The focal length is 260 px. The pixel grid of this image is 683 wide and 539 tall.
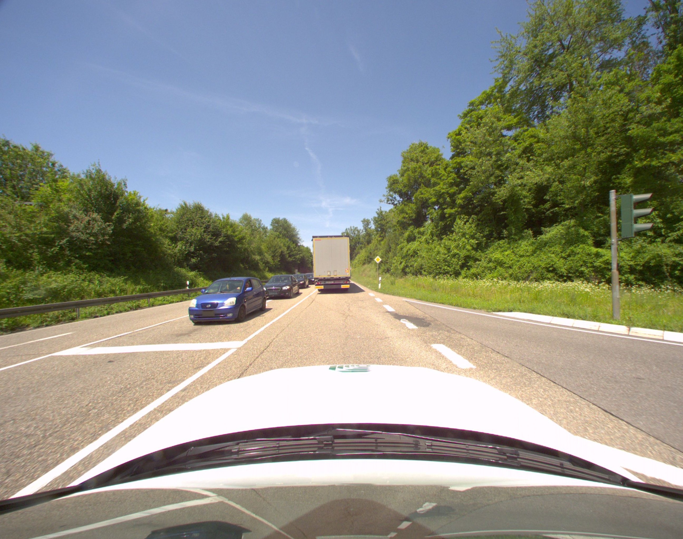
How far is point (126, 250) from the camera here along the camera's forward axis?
57.1ft

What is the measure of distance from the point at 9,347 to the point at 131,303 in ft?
30.9

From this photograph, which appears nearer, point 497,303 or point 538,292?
point 497,303

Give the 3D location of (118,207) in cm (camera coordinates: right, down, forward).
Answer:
(-1506, -394, 1687)

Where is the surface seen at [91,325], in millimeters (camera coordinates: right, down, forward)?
(-9184, 2048, 9207)

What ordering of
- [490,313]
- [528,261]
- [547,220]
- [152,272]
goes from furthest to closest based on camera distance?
[547,220]
[152,272]
[528,261]
[490,313]

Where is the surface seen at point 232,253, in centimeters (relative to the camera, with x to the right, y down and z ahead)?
(-1420, -180, 3183)

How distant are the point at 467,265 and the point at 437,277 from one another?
8.51ft

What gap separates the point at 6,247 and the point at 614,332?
2399cm

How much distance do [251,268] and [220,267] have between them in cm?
1138

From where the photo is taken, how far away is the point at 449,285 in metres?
17.6

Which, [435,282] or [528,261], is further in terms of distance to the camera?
[435,282]

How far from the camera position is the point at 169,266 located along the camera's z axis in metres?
21.9

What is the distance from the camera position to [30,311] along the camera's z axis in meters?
9.32

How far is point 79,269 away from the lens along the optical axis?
15109 millimetres

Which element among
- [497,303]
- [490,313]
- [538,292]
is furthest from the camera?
[538,292]

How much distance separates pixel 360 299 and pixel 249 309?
6.52 metres

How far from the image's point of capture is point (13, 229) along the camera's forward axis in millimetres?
13150

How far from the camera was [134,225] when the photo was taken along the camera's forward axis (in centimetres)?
1900

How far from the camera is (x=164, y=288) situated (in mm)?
18778

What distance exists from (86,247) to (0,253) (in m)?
3.64

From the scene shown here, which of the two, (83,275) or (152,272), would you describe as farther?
(152,272)

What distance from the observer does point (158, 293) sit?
1575 cm
